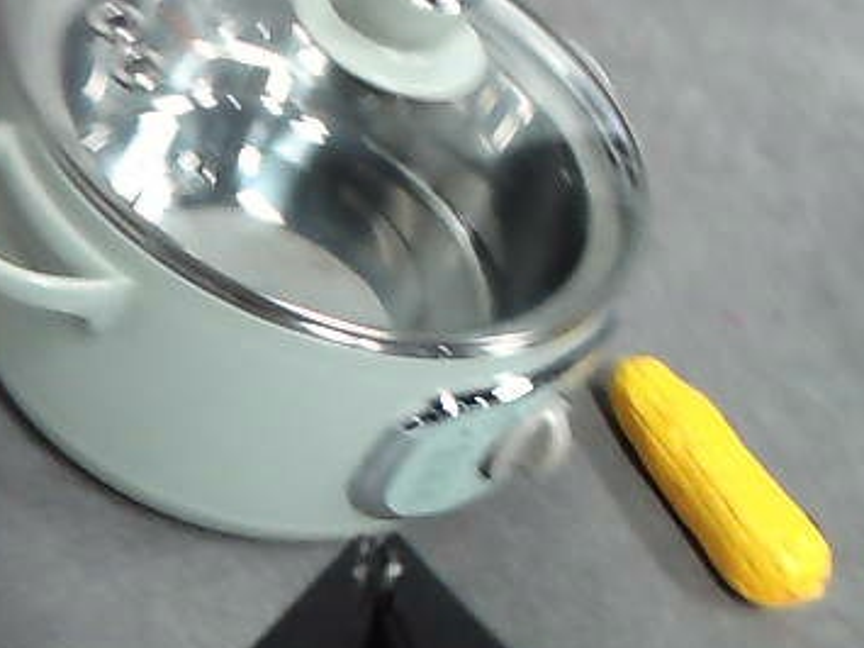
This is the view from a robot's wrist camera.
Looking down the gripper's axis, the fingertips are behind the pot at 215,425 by 204 millimetres.
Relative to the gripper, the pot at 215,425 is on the left.
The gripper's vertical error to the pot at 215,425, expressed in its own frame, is 73 millimetres down.
